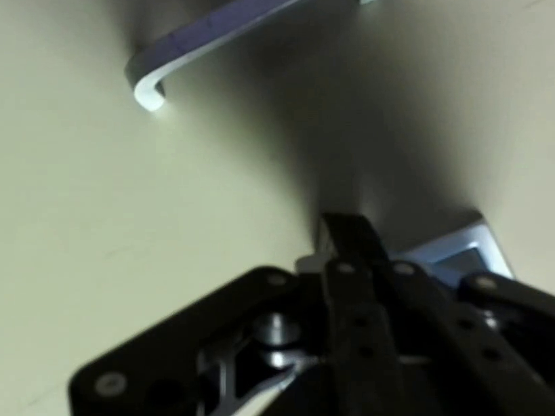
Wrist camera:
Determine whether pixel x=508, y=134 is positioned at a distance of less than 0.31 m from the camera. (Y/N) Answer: Y
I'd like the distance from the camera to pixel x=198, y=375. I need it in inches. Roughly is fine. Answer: 4 in
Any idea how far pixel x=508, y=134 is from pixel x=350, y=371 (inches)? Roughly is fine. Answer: 7 in
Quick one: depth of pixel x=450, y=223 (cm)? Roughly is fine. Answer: 23 cm
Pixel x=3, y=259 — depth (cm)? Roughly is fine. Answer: 26 cm
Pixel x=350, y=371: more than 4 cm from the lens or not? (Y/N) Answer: Y
